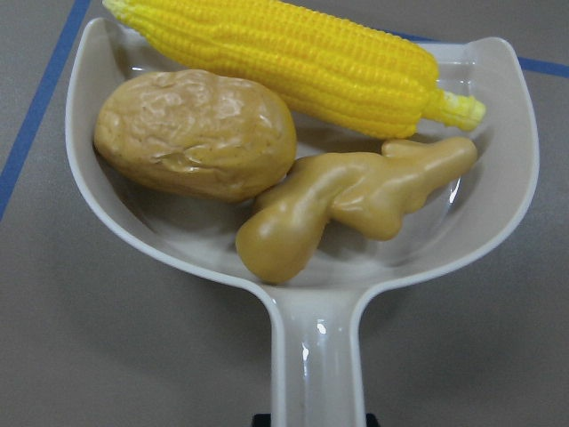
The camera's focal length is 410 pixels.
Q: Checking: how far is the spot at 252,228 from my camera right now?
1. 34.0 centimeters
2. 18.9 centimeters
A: 2
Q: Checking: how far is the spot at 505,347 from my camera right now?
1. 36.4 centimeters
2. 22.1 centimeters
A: 2
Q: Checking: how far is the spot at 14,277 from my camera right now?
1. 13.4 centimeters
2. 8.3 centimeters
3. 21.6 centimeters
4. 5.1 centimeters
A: 3
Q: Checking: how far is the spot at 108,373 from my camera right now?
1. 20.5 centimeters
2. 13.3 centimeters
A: 1
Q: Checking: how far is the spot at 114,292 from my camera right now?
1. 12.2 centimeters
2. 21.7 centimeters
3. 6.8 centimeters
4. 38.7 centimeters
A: 2
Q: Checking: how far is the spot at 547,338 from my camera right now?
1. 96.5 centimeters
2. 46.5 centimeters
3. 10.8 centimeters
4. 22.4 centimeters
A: 4
